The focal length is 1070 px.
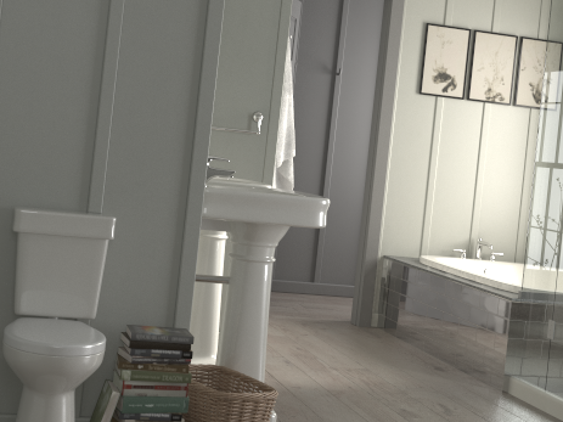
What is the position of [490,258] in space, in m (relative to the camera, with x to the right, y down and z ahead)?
(1.36, 0.30, 7.08)

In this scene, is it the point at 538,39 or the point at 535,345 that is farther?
the point at 538,39

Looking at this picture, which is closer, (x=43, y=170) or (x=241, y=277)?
(x=43, y=170)

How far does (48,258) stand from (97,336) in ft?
1.15

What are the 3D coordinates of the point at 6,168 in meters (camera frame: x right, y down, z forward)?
(-0.91, -0.14, 3.54)

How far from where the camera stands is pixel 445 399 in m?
5.05

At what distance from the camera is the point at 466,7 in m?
6.96

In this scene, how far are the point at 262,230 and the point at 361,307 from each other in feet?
9.52

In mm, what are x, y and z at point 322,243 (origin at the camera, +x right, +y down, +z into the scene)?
(310, 245, 8193)

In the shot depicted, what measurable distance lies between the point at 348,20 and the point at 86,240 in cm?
499

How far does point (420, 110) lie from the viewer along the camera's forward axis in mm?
6932

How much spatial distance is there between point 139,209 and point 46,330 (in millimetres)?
566

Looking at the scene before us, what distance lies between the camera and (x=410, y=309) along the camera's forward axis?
255 inches

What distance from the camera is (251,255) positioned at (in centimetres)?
416

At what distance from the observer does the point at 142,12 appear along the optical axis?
3616 mm

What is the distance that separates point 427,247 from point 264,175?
1.79 metres

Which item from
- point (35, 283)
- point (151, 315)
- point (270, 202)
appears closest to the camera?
point (35, 283)

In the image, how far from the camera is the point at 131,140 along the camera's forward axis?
3.64 meters

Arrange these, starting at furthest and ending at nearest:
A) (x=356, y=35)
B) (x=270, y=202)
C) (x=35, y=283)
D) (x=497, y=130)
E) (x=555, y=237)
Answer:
(x=356, y=35) > (x=497, y=130) > (x=555, y=237) > (x=270, y=202) > (x=35, y=283)

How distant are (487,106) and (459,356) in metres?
1.94

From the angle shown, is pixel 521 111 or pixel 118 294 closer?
pixel 118 294

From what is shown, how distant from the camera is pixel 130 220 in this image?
3665 millimetres

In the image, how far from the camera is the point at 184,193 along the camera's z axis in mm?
3709
